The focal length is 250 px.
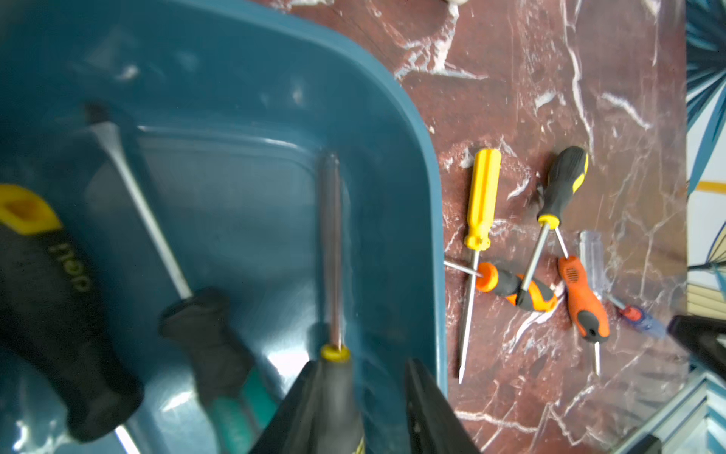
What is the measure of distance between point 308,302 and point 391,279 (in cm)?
4.9

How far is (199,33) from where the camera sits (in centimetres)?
7.3

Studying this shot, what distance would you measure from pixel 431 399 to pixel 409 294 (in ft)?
0.141

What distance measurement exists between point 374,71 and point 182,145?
0.292 ft

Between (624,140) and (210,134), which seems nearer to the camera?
(210,134)

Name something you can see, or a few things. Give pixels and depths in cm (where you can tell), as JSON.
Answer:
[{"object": "grey-handled screwdriver", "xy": [334, 251], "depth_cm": 14.3}, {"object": "black-and-yellow screwdriver", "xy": [51, 295]}]

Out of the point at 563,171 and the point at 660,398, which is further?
the point at 660,398

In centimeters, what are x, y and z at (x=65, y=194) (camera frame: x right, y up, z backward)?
(-11.2, 1.1, -9.6)

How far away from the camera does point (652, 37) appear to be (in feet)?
1.092

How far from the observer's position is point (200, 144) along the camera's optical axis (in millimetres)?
115

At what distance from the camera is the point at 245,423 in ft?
0.335

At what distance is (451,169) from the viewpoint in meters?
0.188

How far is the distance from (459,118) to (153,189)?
191mm

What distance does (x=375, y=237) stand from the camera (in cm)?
13.0

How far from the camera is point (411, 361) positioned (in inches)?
3.53

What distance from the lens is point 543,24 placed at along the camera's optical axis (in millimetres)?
233

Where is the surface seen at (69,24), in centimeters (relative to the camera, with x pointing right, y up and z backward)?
(-7.5, 4.8, -6.5)

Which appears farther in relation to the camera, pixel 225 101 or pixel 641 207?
pixel 641 207
